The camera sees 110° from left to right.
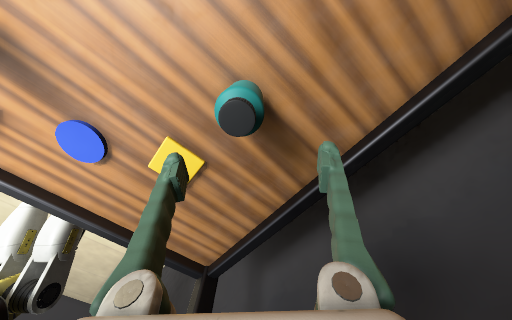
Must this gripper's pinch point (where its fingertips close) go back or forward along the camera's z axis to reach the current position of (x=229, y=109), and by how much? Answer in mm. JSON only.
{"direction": "forward", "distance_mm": 29}

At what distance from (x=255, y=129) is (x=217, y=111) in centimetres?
5.4

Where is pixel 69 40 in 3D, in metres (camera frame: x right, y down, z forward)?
(-0.297, -0.190, 0.290)

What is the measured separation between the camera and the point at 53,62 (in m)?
0.305

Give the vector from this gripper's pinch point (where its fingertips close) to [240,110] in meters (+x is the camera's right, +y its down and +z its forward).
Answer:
(-0.013, -0.058, 0.030)

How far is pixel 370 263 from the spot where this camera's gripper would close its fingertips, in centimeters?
12.4

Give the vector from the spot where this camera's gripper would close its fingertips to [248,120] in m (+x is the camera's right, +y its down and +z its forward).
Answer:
(-0.004, -0.047, 0.035)

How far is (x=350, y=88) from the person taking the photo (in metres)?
0.316

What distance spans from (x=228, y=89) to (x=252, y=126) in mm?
56

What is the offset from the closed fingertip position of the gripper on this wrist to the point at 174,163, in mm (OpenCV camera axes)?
(-66, 2, -19)

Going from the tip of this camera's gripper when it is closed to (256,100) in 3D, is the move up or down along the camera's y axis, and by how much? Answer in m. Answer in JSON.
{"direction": "up", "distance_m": 0.075}

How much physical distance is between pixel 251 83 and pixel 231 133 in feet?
0.362

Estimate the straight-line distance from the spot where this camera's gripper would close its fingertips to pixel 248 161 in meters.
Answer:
0.210

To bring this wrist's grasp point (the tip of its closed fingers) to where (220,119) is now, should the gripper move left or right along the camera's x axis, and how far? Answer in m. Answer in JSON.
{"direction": "left", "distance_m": 0.037}

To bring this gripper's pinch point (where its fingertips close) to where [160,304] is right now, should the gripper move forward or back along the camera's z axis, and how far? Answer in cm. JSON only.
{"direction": "back", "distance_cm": 10.9}

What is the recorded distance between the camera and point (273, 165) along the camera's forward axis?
390 millimetres

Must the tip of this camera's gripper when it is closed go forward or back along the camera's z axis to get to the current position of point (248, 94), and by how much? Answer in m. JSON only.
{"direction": "forward", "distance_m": 0.044}

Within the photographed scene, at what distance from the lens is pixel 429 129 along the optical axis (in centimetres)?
52.8

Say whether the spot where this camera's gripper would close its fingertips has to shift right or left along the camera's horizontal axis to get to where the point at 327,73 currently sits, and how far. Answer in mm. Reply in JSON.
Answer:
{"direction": "right", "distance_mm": 125}

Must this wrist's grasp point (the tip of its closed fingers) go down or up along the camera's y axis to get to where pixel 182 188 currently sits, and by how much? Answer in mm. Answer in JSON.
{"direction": "down", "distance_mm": 22}
